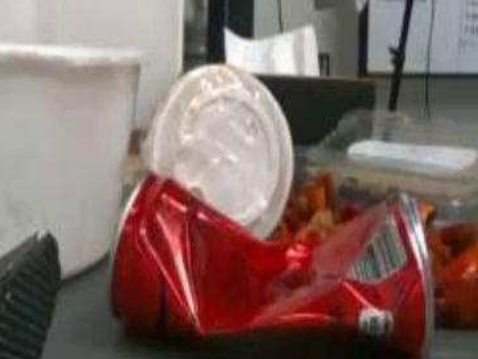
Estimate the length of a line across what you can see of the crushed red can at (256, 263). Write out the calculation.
Real size: about 12.7 cm
Endpoints: (113, 251), (430, 279)
Apparent size = sqrt((430 - 113)^2 + (279 - 251)^2) = 318 px
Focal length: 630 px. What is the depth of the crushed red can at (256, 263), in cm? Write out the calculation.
Depth = focal length * real size / apparent size = 630 * 12.7 / 318 = 25.2 cm
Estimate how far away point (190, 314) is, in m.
0.25
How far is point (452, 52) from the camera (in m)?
2.70
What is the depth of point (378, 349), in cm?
27.1
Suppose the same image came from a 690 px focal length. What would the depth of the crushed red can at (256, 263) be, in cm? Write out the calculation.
Depth = focal length * real size / apparent size = 690 * 12.7 / 318 = 27.6 cm
